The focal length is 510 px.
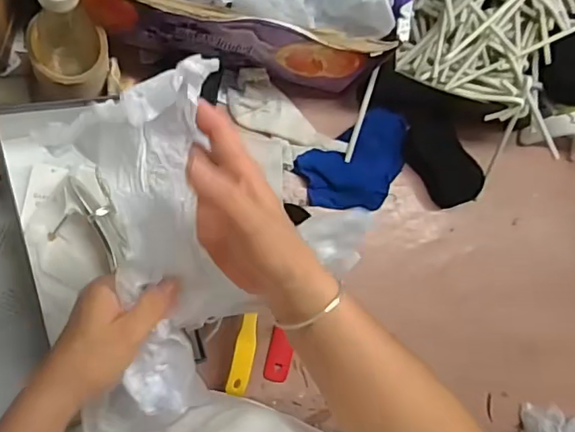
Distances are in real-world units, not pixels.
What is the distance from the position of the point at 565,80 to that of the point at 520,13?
99 mm

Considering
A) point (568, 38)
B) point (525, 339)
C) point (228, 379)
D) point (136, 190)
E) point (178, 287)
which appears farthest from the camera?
point (525, 339)

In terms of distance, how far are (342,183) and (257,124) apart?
136 millimetres

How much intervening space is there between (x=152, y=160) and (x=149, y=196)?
0.076ft

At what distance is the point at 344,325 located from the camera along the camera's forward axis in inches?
14.59

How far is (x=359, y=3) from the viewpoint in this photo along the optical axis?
0.599m

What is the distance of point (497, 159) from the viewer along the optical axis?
2.451 feet

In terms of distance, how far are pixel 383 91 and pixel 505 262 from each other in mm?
305

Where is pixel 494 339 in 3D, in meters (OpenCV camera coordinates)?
(0.291, 0.180, 0.769)

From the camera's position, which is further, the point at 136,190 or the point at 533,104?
the point at 533,104

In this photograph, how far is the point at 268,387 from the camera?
25.46 inches

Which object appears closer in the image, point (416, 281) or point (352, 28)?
point (352, 28)

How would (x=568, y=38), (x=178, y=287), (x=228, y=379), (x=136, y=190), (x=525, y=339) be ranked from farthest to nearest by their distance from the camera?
(x=525, y=339) → (x=568, y=38) → (x=228, y=379) → (x=178, y=287) → (x=136, y=190)

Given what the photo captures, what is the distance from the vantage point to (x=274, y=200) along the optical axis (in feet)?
1.146

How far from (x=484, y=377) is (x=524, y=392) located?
2.40 inches

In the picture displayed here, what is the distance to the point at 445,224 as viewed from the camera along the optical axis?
0.769m

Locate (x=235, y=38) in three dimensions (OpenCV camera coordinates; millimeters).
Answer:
(-63, -199, 612)

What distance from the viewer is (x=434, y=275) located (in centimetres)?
75.5

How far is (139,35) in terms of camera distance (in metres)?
0.609

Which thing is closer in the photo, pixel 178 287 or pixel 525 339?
pixel 178 287

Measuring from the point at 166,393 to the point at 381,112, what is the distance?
496mm

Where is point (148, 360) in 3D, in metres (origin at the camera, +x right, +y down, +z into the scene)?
(-0.110, 0.115, 0.386)

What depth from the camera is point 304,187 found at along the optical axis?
70.5 centimetres
